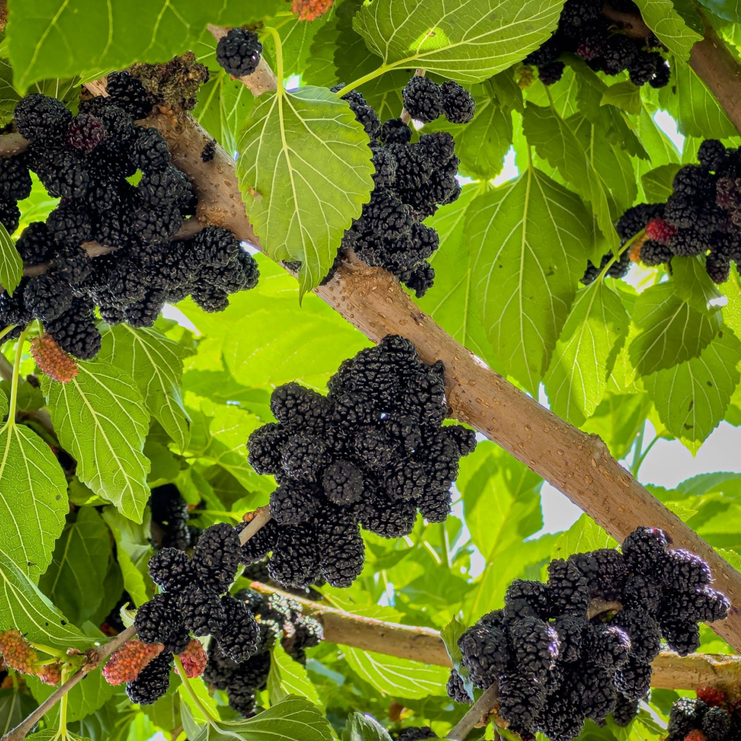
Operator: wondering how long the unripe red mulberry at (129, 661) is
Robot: 2.1 cm
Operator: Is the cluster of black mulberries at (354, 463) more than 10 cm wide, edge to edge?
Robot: no
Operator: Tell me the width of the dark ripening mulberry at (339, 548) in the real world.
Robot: 1.5 cm
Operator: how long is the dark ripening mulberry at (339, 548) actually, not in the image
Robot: 2.5 cm
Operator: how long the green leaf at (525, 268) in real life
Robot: 9.6 cm
